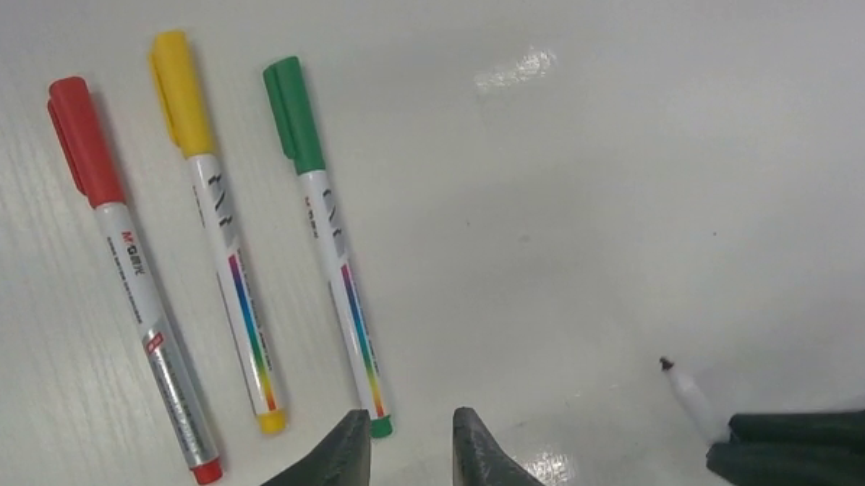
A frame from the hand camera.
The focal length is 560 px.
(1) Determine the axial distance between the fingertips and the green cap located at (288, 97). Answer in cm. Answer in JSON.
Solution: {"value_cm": 10.9}
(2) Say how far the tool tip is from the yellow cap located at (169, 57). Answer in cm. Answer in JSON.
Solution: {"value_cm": 14.7}
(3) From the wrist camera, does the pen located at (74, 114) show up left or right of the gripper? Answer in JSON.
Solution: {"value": "left"}
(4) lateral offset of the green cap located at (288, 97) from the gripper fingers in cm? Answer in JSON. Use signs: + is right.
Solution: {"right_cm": -4.5}
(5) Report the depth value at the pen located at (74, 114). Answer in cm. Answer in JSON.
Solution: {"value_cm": 18.0}
